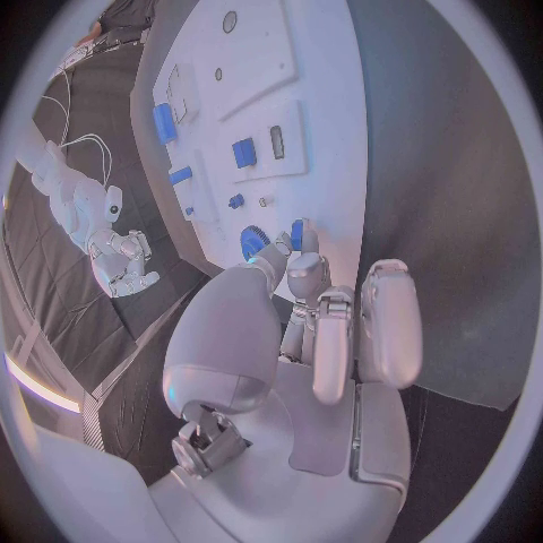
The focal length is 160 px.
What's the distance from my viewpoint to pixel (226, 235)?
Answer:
11.3 in
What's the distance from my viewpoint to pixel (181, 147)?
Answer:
9.0 in
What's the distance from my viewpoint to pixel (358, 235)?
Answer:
5.2 in
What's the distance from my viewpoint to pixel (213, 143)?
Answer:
7.0 in
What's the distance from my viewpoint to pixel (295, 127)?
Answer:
4.2 in
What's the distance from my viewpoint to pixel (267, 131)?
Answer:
4.8 in
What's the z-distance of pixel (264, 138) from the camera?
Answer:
5.1 in
